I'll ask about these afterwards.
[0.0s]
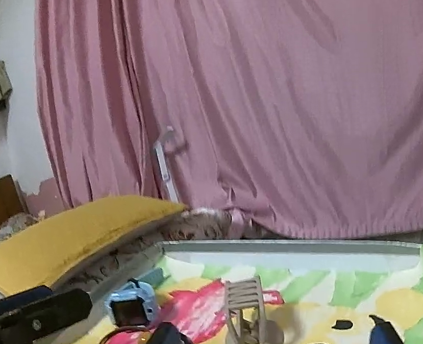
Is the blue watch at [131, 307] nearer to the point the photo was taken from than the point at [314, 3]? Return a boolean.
true

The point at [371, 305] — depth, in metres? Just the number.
0.237

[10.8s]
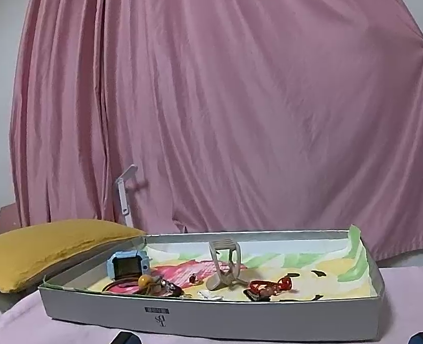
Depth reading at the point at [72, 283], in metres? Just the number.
0.353

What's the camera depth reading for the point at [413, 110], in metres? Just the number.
1.176

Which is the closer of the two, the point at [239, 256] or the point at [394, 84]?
point at [239, 256]

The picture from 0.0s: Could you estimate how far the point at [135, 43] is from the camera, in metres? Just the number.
1.471

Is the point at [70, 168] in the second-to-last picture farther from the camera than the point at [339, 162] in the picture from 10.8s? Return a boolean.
true

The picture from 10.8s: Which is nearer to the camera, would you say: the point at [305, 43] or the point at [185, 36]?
point at [305, 43]

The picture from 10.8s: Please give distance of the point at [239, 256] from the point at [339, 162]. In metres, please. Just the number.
1.113

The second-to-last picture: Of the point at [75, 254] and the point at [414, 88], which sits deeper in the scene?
point at [414, 88]

